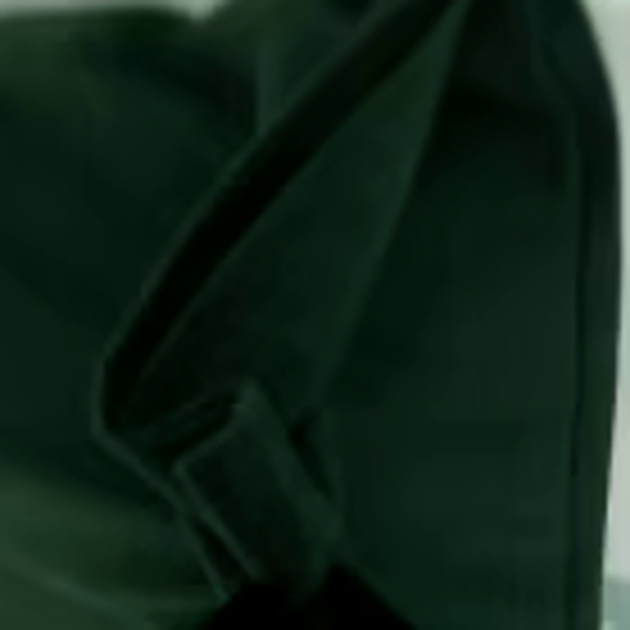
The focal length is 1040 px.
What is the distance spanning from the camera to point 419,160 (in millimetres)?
236

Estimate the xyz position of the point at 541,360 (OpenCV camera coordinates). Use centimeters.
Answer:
(5.3, 1.1, 24.3)

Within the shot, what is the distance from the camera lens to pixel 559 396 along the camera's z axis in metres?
0.245

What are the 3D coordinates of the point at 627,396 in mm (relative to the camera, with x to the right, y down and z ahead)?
(72, 19, 239)

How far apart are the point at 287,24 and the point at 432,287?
0.068m

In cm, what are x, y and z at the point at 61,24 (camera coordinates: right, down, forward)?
(-6.4, -7.2, 26.5)

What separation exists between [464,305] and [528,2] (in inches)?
2.65

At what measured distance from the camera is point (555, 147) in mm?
225

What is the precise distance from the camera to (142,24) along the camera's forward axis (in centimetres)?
25.5

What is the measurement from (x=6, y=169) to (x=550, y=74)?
0.458ft

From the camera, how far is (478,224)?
0.780 feet

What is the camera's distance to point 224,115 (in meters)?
0.252

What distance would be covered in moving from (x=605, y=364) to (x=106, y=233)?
0.420 ft

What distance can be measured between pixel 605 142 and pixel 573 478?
8.2cm

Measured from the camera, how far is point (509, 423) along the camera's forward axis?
250mm

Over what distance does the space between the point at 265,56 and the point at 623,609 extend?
0.534 ft

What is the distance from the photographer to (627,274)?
22.8 cm

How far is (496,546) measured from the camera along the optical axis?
0.263 m
